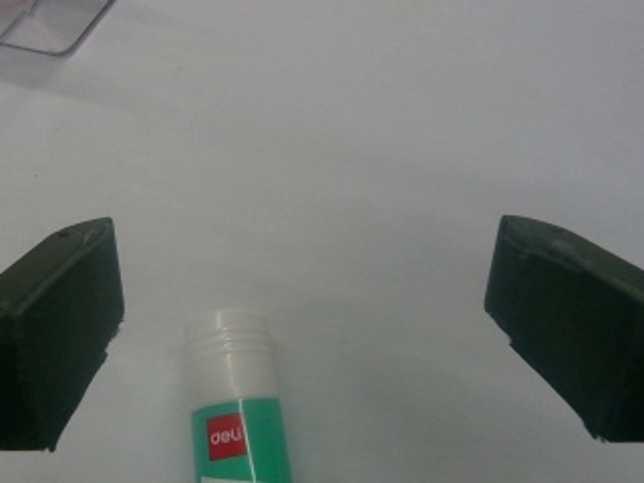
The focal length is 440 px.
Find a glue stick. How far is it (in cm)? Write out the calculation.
Position in the image: (236, 417)
Endpoints: (191, 401), (275, 394)
Span in the image = √((275 − 191)² + (401 − 394)²) = 84 px
Actual span ≈ 2.2 cm
Distance from the camera = focal length × actual span / span in the image = 440 × 2.2 / 84 = 11.5 cm
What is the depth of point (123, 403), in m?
0.139
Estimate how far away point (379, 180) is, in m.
0.174
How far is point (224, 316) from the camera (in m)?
0.125
